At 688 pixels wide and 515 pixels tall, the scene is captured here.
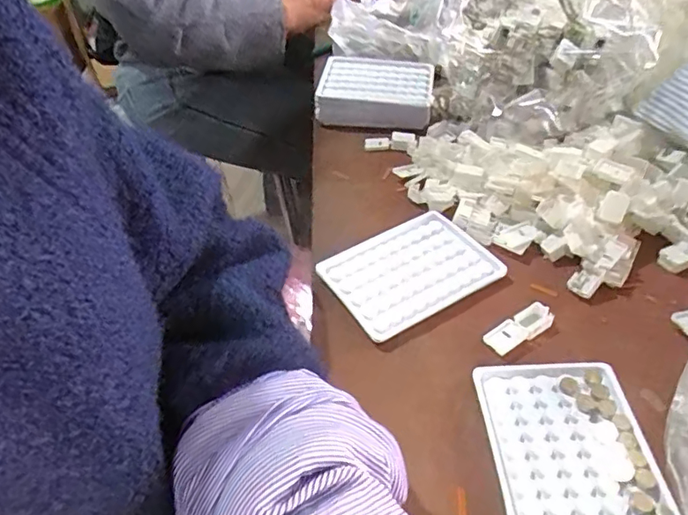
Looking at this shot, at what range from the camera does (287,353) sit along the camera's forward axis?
30.1 cm

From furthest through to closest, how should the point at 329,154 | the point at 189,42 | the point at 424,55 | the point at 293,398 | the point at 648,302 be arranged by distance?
the point at 189,42 → the point at 424,55 → the point at 329,154 → the point at 648,302 → the point at 293,398

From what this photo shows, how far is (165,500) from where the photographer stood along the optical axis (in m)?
0.264

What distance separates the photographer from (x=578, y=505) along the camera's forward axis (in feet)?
0.988

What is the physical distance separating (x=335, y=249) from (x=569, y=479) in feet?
0.826

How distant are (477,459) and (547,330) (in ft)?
0.404

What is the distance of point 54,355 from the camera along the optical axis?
0.689 ft

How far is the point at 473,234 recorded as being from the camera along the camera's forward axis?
472 mm

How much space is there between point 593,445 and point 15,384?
0.313 metres

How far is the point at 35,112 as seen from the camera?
21.4cm

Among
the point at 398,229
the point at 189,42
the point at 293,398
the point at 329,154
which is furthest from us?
the point at 189,42

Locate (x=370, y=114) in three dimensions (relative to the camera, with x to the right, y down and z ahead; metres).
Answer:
(0.031, -0.169, 0.622)

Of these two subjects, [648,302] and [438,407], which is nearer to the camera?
[438,407]

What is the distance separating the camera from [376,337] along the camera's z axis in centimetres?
39.6

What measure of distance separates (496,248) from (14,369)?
369 mm

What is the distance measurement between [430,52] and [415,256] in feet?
1.204

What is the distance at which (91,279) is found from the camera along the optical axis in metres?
0.225

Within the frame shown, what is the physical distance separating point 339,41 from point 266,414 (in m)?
0.584

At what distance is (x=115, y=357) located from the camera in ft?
0.761

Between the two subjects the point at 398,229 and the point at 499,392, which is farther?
the point at 398,229

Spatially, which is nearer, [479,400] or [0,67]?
[0,67]

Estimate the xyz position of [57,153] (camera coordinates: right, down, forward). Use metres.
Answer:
(-0.120, -0.043, 0.222)

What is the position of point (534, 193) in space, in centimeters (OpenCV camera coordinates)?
(16.8, -5.6, 46.5)
